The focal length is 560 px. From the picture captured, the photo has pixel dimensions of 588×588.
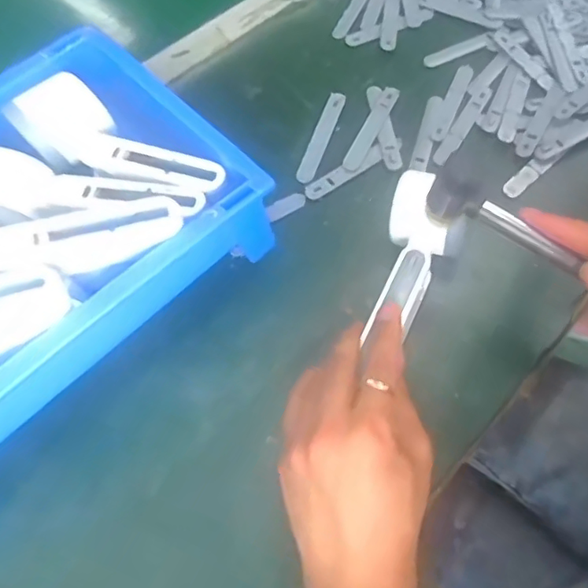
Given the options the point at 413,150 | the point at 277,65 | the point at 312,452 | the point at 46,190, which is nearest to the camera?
the point at 312,452

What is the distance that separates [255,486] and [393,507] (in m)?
0.129

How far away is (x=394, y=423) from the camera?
32.2 cm

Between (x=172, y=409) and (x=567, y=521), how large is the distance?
33.3 centimetres

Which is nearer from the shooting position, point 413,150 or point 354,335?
point 354,335

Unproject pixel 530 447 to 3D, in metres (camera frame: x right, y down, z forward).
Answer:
(0.206, 0.133, 0.476)

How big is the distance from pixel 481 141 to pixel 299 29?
0.223m

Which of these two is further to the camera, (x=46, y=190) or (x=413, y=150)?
(x=413, y=150)

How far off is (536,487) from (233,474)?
0.857 feet

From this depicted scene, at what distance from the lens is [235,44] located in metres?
0.538

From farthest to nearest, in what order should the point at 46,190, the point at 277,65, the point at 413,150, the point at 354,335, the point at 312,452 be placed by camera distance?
the point at 277,65
the point at 413,150
the point at 46,190
the point at 354,335
the point at 312,452

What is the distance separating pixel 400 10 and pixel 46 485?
19.40 inches

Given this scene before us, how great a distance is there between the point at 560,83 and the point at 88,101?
388 millimetres

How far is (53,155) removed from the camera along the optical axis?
43.2 cm

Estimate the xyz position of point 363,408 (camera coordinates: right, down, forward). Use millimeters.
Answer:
(40, 61, 315)

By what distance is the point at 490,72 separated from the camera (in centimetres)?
47.9

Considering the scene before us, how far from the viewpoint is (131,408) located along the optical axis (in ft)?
1.437

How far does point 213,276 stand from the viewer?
0.450 m

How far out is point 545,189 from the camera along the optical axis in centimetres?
43.0

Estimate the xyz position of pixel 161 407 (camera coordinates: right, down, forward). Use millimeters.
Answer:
(-86, 76, 438)

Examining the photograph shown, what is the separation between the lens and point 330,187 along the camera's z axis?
1.521 feet

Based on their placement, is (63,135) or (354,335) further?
(63,135)

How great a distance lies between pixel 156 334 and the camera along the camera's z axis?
44.4cm
